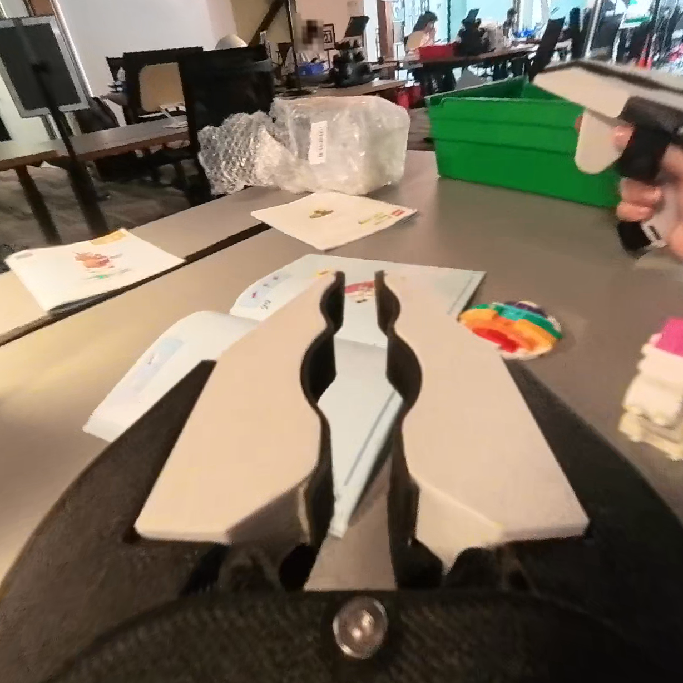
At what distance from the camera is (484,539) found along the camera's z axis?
0.212ft

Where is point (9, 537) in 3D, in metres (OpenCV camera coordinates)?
(-0.147, 0.087, 0.213)

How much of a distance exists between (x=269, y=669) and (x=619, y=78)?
0.376m

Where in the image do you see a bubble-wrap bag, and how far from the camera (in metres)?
(323, 145), 0.548 metres

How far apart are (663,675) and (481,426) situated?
0.129 ft

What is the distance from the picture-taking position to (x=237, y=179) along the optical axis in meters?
0.616

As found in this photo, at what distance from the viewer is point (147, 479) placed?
74mm

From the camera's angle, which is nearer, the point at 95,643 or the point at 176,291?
the point at 95,643

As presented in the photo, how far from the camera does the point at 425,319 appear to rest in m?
0.107

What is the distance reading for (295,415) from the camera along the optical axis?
3.29 inches

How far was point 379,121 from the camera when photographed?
1.729 feet

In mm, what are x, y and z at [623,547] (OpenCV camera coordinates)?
(39, 28, 61)

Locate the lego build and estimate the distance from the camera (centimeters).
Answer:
[676, 394], 15.4 centimeters

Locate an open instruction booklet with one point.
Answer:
[180, 351]

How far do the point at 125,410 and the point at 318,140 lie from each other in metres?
0.418

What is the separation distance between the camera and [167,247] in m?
0.507

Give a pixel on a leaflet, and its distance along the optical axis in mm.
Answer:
(335, 212), 533 mm

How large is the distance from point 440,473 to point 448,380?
23mm

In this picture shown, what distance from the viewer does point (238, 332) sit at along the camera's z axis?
0.983ft
